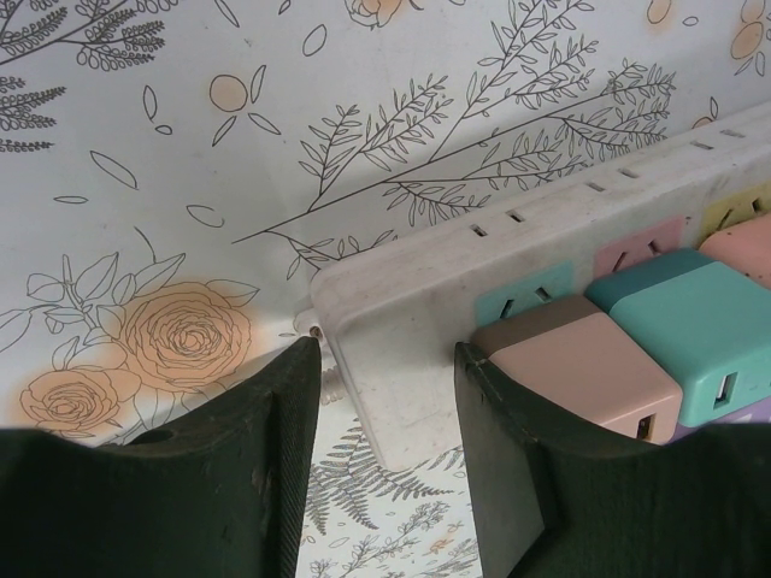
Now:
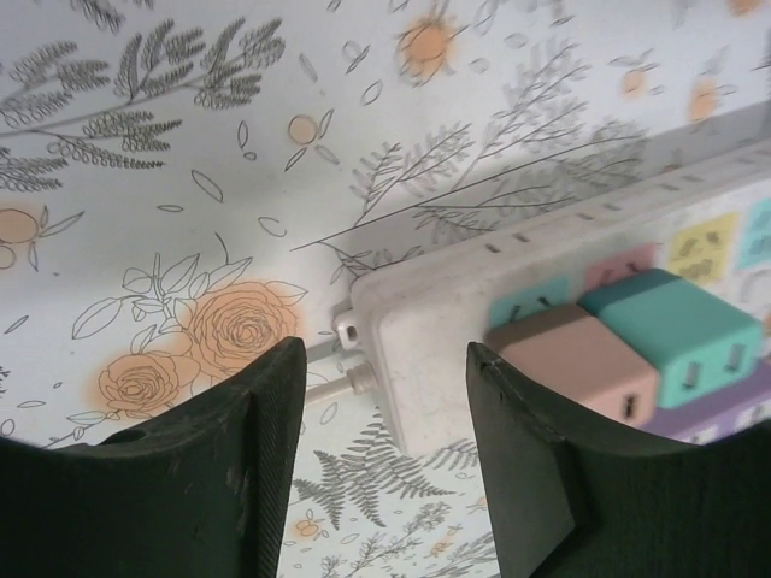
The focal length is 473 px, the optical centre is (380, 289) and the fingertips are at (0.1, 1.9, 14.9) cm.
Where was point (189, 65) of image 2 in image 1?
[61, 12]
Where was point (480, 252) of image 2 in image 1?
[463, 236]
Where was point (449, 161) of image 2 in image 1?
[423, 125]
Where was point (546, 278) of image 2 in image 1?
[545, 266]
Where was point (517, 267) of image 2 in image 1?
[507, 255]
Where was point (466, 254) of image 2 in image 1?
[447, 239]
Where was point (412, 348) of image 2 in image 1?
[381, 355]
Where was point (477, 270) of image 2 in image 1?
[458, 260]
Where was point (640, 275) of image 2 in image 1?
[664, 257]
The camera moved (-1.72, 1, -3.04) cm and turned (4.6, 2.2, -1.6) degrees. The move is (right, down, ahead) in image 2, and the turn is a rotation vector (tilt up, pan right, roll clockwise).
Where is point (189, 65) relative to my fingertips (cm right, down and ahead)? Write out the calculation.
Same point in image 1: (61, 12)
Lens distortion: small
Without the rotation = (61, 12) rotated by (-4.6, -2.2, 1.6) degrees = (56, 46)
Shift in x = 56 - 189 = -133 px
Pixels from centre = 56 - 380 = -324 px
Depth = (focal length * move right - pixels from centre * move ahead) / shift = (473 * (-1.72) - (-324) * (-3.04)) / (-133) = (-813.56 - 984.96) / (-133) = -1798.52 / (-133) = 13.5 cm
Right of the camera = (x - centre x) * depth / focal length = (189 - 380) * 13.5 / 473 = -5.5 cm
Down from the camera = (y - centre y) * depth / focal length = (65 - 289) * 13.5 / 473 = -6.4 cm
Offset = (right, down, depth) - fingertips = (-5.5, -6.4, 13.5) - (0.1, 1.9, 14.9) = (-5.6, -8.3, -1.4) cm
If I closed now, would that point be between the fingertips? no
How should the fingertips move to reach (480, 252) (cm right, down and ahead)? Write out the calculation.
Same point in image 1: (463, 236)
Lens distortion: small
Without the rotation = (463, 236) rotated by (-4.6, -2.2, 1.6) degrees = (445, 276)
Shift in x = 445 - 480 = -35 px
Pixels from centre = 445 - 380 = 65 px
Depth = (focal length * move right - pixels from centre * move ahead) / shift = (473 * (-1.72) - 65 * (-3.04)) / (-35) = (-813.56 - (-197.6)) / (-35) = -615.96 / (-35) = 17.6 cm
Right of the camera = (x - centre x) * depth / focal length = (480 - 380) * 17.6 / 473 = 3.7 cm
Down from the camera = (y - centre y) * depth / focal length = (252 - 289) * 17.6 / 473 = -1.4 cm
Offset = (right, down, depth) - fingertips = (3.7, -1.4, 17.6) - (0.1, 1.9, 14.9) = (3.6, -3.3, 2.7) cm
If I closed now, would that point be between the fingertips? no
